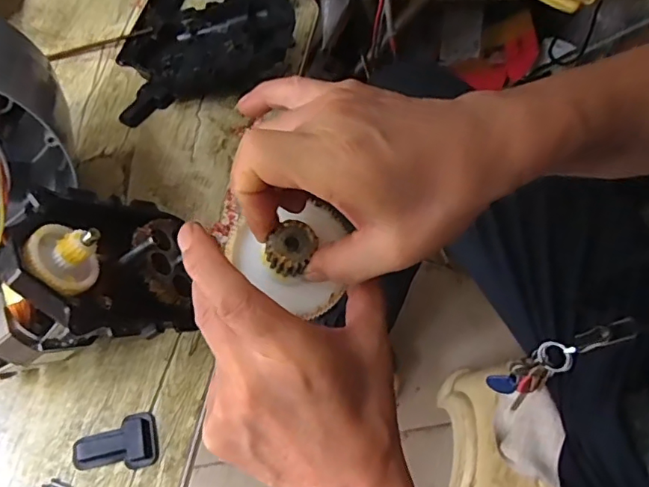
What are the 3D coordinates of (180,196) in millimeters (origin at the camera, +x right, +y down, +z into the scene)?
(-142, -46, 505)

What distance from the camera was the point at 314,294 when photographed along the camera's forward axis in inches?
12.38

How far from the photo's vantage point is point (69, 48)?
0.60m

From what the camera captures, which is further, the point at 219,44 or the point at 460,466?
the point at 460,466

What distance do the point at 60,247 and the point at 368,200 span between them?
7.77 inches

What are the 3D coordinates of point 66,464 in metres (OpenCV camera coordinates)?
(-0.191, 0.164, 0.375)

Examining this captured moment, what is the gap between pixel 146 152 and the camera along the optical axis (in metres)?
0.53

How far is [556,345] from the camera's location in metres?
0.53

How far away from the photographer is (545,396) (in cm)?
59.3

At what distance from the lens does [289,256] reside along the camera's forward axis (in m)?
0.30

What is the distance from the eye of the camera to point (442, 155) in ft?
0.81

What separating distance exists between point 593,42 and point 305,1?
65.4 centimetres

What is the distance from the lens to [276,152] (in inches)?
9.34

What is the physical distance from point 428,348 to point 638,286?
520 millimetres

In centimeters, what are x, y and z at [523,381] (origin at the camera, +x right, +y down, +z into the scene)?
(20.8, 14.5, 55.4)

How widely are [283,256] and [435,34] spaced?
0.87 metres

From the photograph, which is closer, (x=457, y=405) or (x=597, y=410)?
(x=597, y=410)

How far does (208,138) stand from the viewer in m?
0.54

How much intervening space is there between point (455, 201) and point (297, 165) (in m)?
0.08

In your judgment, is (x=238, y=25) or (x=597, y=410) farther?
(x=238, y=25)

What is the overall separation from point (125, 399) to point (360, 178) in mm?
284

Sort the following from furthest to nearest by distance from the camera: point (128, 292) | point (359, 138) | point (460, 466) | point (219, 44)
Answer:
point (460, 466), point (219, 44), point (128, 292), point (359, 138)

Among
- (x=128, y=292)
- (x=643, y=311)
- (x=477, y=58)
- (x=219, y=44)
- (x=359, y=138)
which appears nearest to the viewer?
(x=359, y=138)
